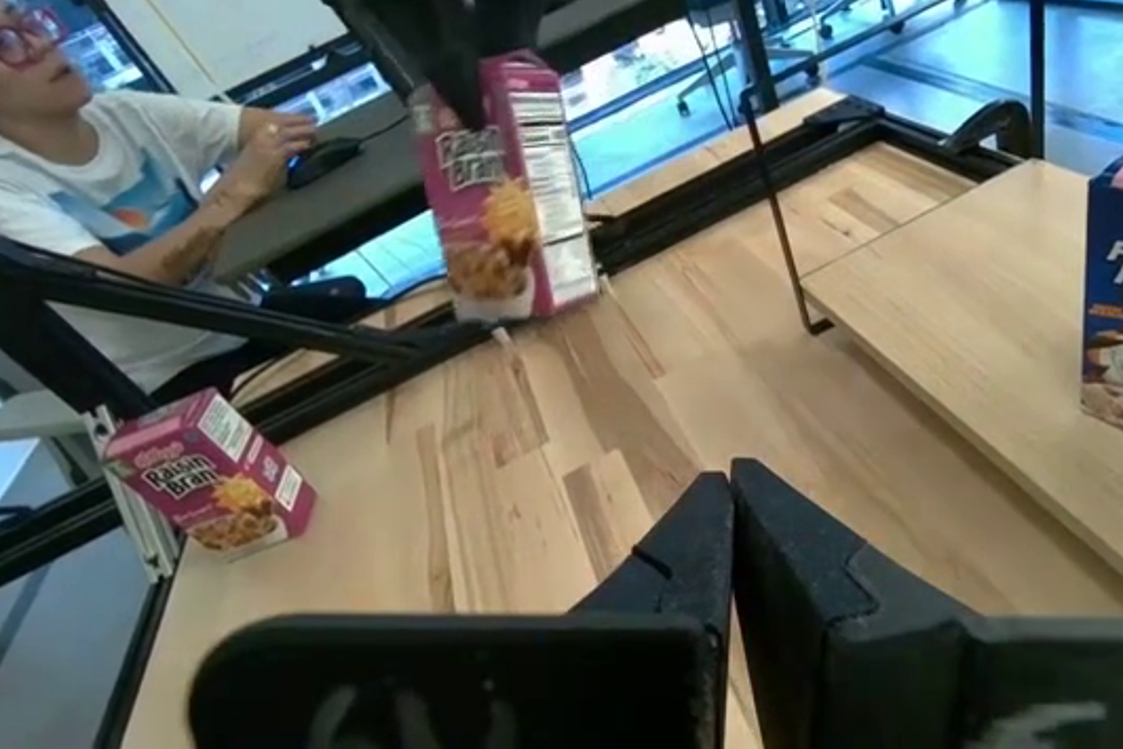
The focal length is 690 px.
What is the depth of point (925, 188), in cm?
58.9
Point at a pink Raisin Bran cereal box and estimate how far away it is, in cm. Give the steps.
Position in the image: (193, 456)
Edge pixels: (148, 417), (277, 541)
Apparent span = sqrt((277 - 148)^2 + (541 - 417)^2) = 179 px
Physical span ≈ 12.7 cm
Distance = focal length * physical span / apparent span = 690 * 12.7 / 179 = 49.0 cm
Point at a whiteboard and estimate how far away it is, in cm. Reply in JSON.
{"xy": [243, 30], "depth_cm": 245.6}
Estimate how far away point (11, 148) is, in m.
0.987
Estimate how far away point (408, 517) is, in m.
0.498
